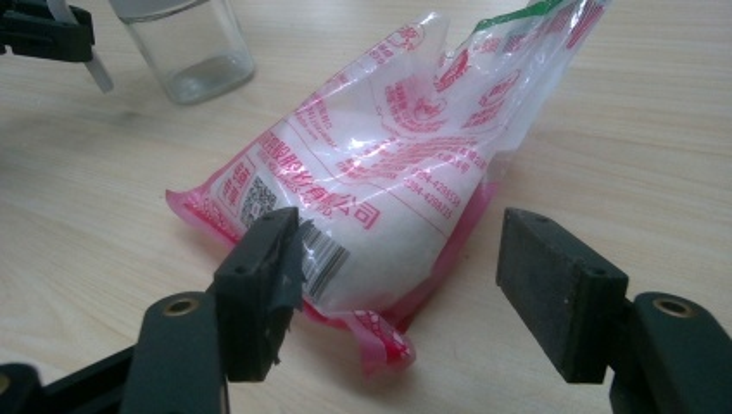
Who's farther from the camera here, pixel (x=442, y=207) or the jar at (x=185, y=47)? The jar at (x=185, y=47)
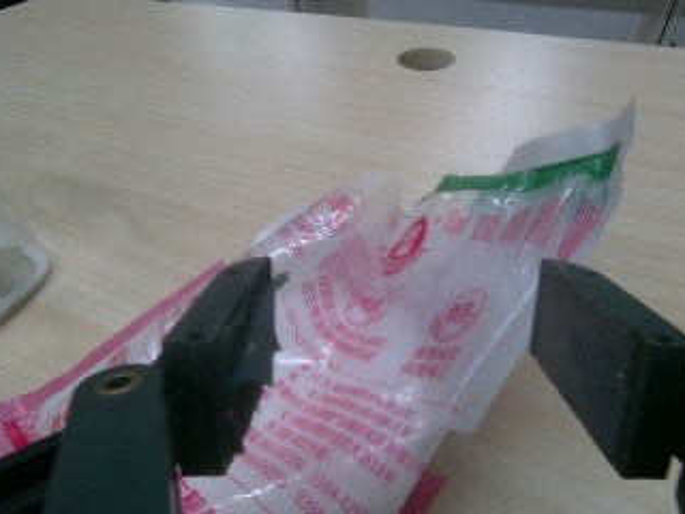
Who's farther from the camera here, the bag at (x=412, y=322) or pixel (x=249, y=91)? Pixel (x=249, y=91)
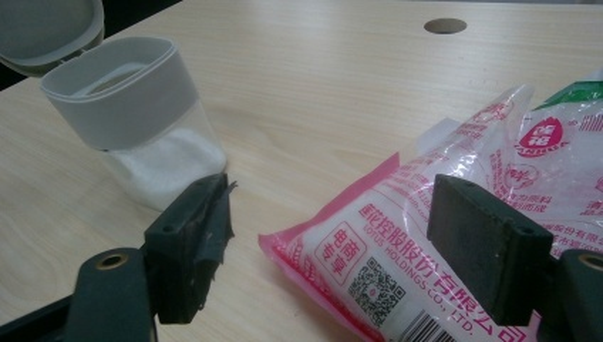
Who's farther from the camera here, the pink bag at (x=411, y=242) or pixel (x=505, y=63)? Pixel (x=505, y=63)
